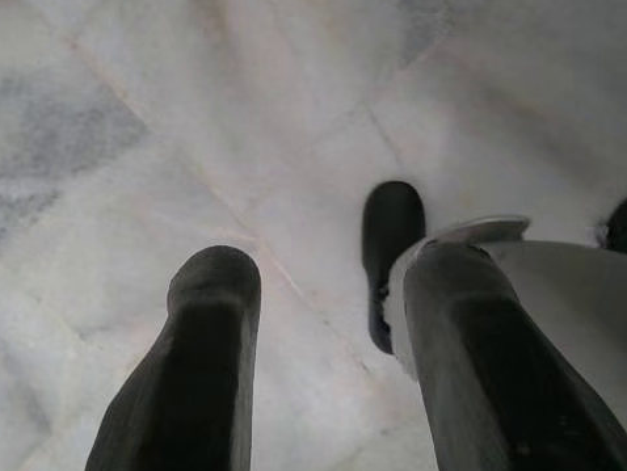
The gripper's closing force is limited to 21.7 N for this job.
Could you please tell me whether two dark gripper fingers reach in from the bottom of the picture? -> Yes, two dark gripper fingers reach in from the bottom edge.
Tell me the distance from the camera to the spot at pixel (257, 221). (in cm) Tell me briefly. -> 60.5 cm or so.
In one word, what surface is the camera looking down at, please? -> Floor
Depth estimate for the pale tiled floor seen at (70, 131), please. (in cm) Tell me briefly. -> Approximately 59.6 cm.
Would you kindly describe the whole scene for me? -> The camera looks down at a pale, marble-like surface with grey patches and thin lines running across it. Two dark fingers extend from the bottom of the view. Near the right one are a dark, rounded, elongated object and a pale, curved object, with another dark shape at the right edge.
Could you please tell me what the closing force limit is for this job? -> The closing force limit is 21.7 N.
